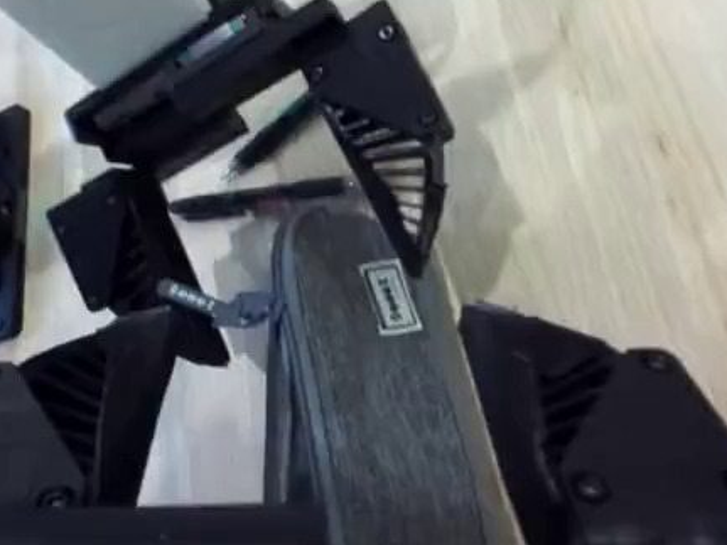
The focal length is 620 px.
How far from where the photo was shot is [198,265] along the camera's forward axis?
1.288ft

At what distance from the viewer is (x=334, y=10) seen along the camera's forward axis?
22.4 cm

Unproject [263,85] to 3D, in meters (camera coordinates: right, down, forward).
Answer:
(-0.040, -0.074, 0.242)

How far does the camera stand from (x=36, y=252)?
0.458m

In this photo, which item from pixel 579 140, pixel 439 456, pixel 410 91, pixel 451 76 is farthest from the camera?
pixel 451 76

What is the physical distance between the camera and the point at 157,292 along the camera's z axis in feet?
0.892

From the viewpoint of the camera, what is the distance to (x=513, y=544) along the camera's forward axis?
282 millimetres

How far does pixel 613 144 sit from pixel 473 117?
0.073 m

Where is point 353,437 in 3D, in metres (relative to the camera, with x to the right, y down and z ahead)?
(-0.004, 0.064, 0.240)

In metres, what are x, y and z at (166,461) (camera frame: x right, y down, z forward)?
(-0.120, 0.115, 0.366)

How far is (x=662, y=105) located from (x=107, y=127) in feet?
0.841

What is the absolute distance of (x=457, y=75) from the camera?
0.352 m

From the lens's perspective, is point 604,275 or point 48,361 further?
point 604,275

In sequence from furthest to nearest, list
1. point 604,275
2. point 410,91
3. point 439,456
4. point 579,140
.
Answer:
point 579,140
point 604,275
point 439,456
point 410,91

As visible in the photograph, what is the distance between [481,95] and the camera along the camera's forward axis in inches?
13.53

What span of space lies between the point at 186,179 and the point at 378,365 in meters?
0.222

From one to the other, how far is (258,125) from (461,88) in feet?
0.438

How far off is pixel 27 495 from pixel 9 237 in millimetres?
421

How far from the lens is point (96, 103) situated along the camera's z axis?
0.248 m

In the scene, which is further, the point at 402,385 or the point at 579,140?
the point at 579,140

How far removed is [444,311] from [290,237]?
92 mm

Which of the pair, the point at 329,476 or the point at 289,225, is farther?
the point at 289,225

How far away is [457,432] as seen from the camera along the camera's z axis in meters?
0.276
